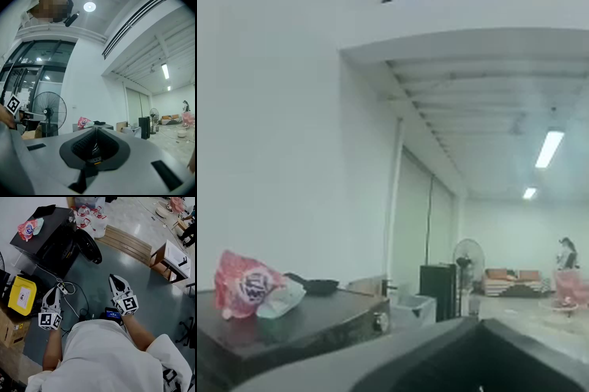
Q1. distance from camera to the spot at pixel [321, 348]?
A1. Roughly 1.8 ft

Q2. The spot at pixel [362, 255] to the spot at pixel [515, 0], how far?
A2. Roughly 7.7 ft

Q3. In this picture, how far from the camera is the spot at pixel [515, 0]?
A3. Roughly 3.9 ft

Q4. Is the spot at pixel [400, 101] more distant from the camera than 20 ft? Answer yes or no.
A4. No

Q5. So how far away from us is the spot at pixel [387, 266] in this picture?
A5. Roughly 8.3 ft

Q6. How far are the spot at pixel [400, 101] and the spot at pixel [312, 115] from each other?
A6. Roughly 4.1 ft

Q7. Compare the depth of the spot at pixel [362, 255] and the spot at pixel [341, 46]; which is closer to the camera?
A7. The spot at pixel [341, 46]

